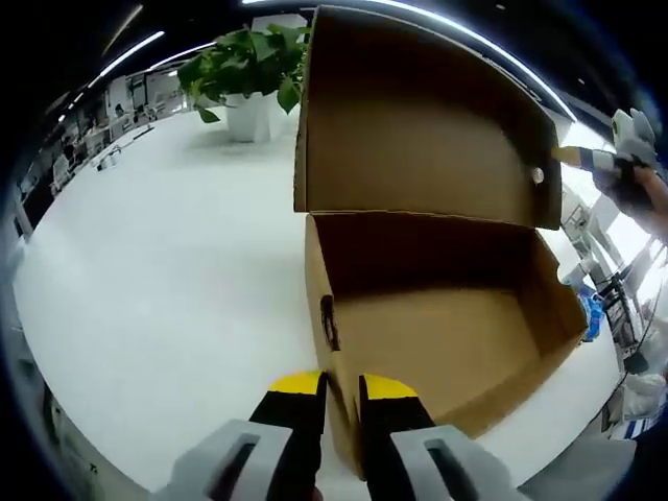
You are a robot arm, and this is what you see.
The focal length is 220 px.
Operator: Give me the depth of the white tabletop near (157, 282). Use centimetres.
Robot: 17.9 centimetres
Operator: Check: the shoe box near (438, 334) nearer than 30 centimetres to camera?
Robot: yes
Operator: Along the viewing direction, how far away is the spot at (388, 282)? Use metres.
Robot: 0.202 metres
